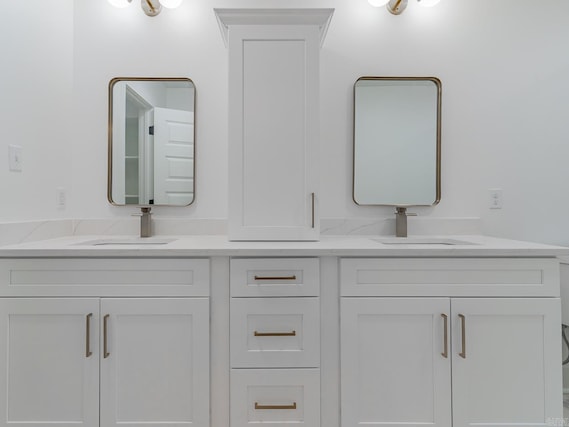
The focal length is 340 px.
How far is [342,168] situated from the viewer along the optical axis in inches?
77.1

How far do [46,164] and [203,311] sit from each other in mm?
1170

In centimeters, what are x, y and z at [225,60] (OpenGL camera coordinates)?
(-34, 89, -194)

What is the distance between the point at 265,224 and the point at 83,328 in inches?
34.1

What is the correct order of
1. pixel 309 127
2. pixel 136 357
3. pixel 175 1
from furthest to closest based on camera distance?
1. pixel 175 1
2. pixel 309 127
3. pixel 136 357

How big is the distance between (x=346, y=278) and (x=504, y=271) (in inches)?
24.8

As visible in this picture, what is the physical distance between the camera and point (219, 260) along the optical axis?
1.37 metres

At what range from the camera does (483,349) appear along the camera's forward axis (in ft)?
4.52

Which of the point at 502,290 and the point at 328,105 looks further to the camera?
the point at 328,105

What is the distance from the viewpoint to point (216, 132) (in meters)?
1.94

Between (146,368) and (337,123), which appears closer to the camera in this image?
(146,368)

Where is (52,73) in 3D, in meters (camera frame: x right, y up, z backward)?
(-1.22, 0.74, -1.73)

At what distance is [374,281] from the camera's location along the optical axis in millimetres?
1386

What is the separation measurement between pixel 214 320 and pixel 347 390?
605 millimetres

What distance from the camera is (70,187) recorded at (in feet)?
6.18

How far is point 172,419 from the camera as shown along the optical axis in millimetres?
1335

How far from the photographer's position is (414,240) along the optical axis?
181 centimetres

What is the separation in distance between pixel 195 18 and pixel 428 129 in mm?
1476

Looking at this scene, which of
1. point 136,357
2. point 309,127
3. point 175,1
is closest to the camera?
point 136,357

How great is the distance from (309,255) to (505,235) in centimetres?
130

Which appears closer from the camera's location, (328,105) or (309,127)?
(309,127)

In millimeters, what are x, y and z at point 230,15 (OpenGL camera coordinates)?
(-248, 906, -1537)

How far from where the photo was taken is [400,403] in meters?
1.37
